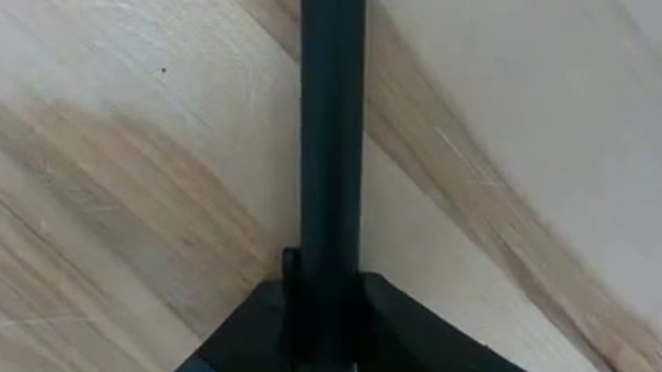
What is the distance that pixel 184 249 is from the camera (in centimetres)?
9.4

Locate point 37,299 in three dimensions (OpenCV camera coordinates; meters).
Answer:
(-0.049, 0.019, 0.094)

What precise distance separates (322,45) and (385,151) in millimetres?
19

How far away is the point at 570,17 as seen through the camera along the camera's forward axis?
91mm

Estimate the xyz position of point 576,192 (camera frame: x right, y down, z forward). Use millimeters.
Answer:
(38, 1, 98)

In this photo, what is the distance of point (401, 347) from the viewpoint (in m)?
0.078

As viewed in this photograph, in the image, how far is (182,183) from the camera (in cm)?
9.2

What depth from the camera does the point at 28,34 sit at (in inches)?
3.30

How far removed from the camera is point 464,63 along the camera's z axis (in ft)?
0.299

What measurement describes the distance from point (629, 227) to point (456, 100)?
3.6 cm

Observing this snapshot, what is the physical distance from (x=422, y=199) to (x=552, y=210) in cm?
2.1

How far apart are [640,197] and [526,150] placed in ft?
0.067

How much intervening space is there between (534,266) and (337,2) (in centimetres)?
5.3

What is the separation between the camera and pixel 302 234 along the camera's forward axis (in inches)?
3.67

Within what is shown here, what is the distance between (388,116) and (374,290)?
27mm

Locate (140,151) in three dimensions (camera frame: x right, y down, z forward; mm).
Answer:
(-30, -5, 90)

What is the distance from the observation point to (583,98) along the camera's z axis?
0.094 m

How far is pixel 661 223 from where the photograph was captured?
10.1 cm
